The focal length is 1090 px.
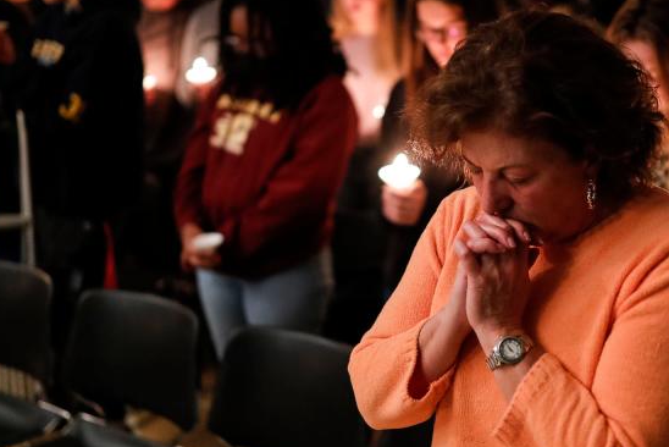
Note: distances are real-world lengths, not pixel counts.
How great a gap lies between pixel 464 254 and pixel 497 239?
4cm

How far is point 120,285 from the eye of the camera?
4.71 meters

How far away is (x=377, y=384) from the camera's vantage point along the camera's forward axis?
148cm

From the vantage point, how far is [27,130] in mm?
3940

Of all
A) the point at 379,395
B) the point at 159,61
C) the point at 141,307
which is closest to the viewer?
the point at 379,395

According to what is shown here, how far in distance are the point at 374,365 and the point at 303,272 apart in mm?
1786

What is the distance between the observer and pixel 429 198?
3.13 metres

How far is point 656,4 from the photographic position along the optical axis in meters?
2.48

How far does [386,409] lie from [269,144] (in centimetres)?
178

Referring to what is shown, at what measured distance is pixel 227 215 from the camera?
323cm

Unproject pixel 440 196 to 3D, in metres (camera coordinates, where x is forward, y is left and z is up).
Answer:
(3.12, -0.30, 0.08)

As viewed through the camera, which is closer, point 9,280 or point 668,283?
point 668,283

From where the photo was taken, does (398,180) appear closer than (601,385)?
No

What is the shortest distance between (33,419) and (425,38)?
1.67m

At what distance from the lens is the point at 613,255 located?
1.31 meters

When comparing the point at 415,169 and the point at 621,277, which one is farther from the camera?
the point at 415,169

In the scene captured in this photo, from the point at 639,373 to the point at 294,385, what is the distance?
172cm

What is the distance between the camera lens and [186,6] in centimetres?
531

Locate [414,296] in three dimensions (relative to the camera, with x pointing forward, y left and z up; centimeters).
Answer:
(153, -11, -10)

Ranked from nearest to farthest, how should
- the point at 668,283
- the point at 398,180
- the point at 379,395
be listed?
the point at 668,283, the point at 379,395, the point at 398,180

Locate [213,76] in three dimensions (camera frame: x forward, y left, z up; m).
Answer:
(4.15, 0.46, 0.55)

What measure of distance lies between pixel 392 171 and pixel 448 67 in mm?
1150

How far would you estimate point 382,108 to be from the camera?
13.8 feet
